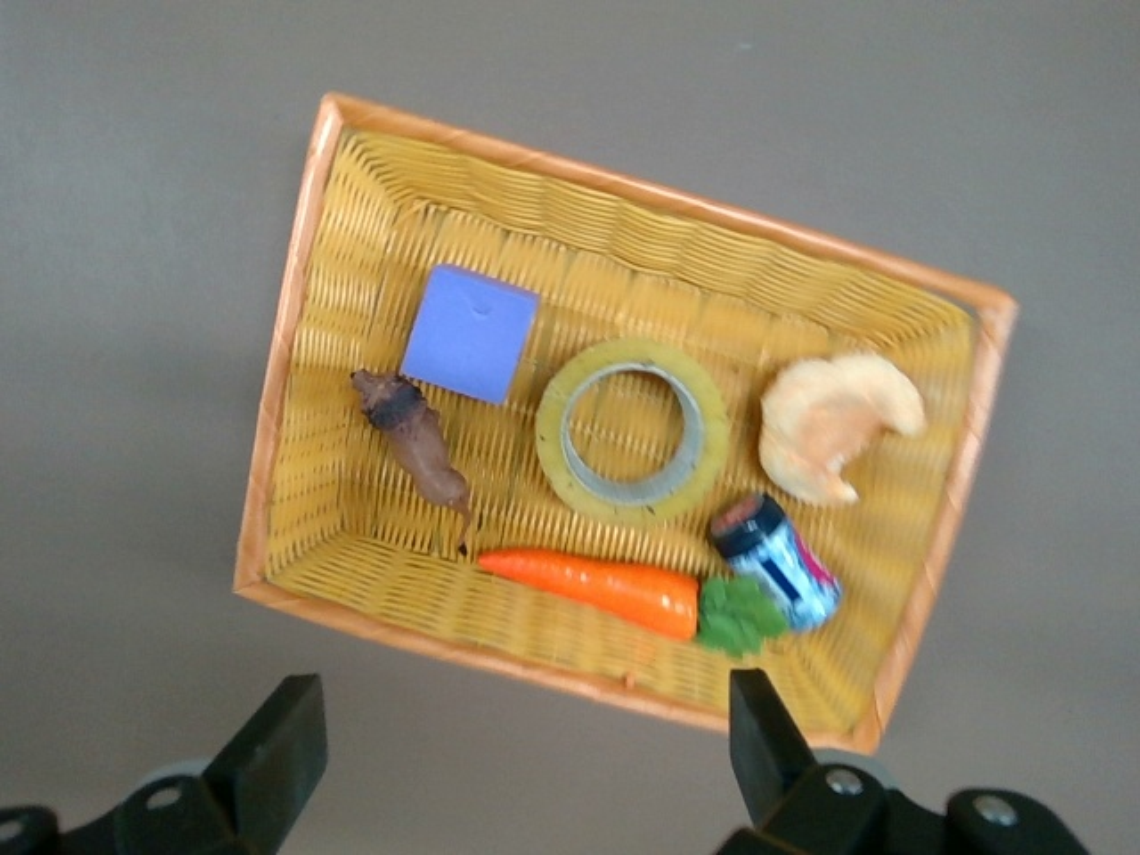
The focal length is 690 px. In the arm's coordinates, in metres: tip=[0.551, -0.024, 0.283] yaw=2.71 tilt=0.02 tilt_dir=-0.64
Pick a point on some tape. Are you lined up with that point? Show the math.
Tape: at (674, 488)
Spot straight below the gripper: (559, 486)
Error right in the image ≈ 0.067 m
Error up in the image ≈ -0.002 m
Image right, in the arm's axes = (cos(yaw), sin(yaw)) = (cos(2.71), sin(2.71)) = (-0.908, 0.418)
Image up, in the arm's axes = (-sin(yaw), cos(yaw)) = (-0.418, -0.908)
Move = error right × image right + error up × image up = 0.067 × (-0.908, 0.418) + (-0.002) × (-0.418, -0.908) = (-0.060, 0.030) m
Goal = tip + move = (0.551, -0.024) + (-0.060, 0.030) = (0.491, 0.006) m
Length of the move = √((-0.060)² + 0.030²) = 0.067 m
Lined up (within 0.02 m)? 0.067 ≥ 0.02, so no
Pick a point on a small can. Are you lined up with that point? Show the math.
Small can: at (757, 542)
Spot straight below the gripper: (559, 486)
Error right in the image ≈ 0.118 m
Error up in the image ≈ -0.037 m
Image right, in the arm's axes = (cos(yaw), sin(yaw)) = (cos(2.71), sin(2.71)) = (-0.908, 0.418)
Image up, in the arm's axes = (-sin(yaw), cos(yaw)) = (-0.418, -0.908)
Move = error right × image right + error up × image up = 0.118 × (-0.908, 0.418) + (-0.037) × (-0.418, -0.908) = (-0.092, 0.083) m
Goal = tip + move = (0.551, -0.024) + (-0.092, 0.083) = (0.459, 0.059) m
Length of the move = √((-0.092)² + 0.083²) = 0.124 m
Lined up (within 0.02 m)? 0.124 ≥ 0.02, so no
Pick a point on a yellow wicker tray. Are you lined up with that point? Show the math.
Yellow wicker tray: at (405, 195)
Spot straight below the gripper: (559, 486)
Error right in the image ≈ -0.090 m
Error up in the image ≈ 0.172 m
Image right, in the arm's axes = (cos(yaw), sin(yaw)) = (cos(2.71), sin(2.71)) = (-0.908, 0.418)
Image up, in the arm's axes = (-sin(yaw), cos(yaw)) = (-0.418, -0.908)
Move = error right × image right + error up × image up = -0.090 × (-0.908, 0.418) + 0.172 × (-0.418, -0.908) = (0.010, -0.194) m
Goal = tip + move = (0.551, -0.024) + (0.010, -0.194) = (0.561, -0.218) m
Length of the move = √(0.010² + (-0.194)²) = 0.194 m
Lined up (within 0.02 m)? 0.194 ≥ 0.02, so no
